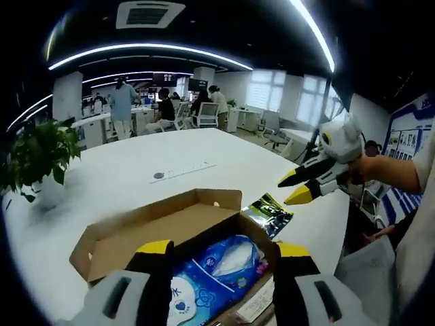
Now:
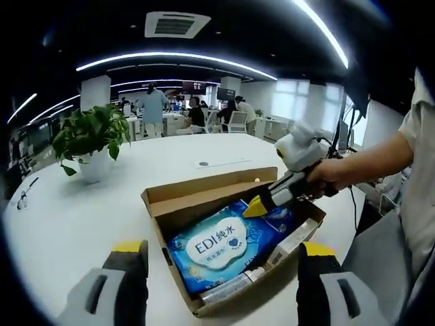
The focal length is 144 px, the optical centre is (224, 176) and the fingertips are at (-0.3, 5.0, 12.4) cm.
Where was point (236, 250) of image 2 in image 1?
[184, 315]
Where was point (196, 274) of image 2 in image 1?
out of view
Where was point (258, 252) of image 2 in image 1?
[210, 317]
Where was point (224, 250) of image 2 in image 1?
[171, 314]
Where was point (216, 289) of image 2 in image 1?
out of view
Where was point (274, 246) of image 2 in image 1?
[229, 310]
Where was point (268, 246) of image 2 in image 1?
[222, 310]
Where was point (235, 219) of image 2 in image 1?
[181, 279]
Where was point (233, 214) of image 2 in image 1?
[179, 273]
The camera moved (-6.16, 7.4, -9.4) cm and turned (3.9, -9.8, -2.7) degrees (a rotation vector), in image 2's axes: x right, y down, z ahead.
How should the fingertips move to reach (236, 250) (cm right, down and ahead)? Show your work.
In image 1: (184, 315)
Lens distortion: too large to triangulate
Depth ≈ 21.5 cm
Right of the camera ≈ 2.1 cm
Down from the camera ≈ 12.3 cm
From the fingertips = (right, down, depth) - fingertips = (2.1, 12.3, 21.5) - (-0.3, 5.0, 12.4) = (2.4, 7.3, 9.1) cm
Between the fingers? no
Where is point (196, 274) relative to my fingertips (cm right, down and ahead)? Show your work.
In image 1: out of view, so can't triangulate
Depth ≈ 17.9 cm
Right of the camera ≈ -4.2 cm
Down from the camera ≈ 14.9 cm
From the fingertips = (right, down, depth) - fingertips = (-4.2, 14.9, 17.9) - (-0.3, 5.0, 12.4) = (-3.9, 9.9, 5.5) cm
Between the fingers? no
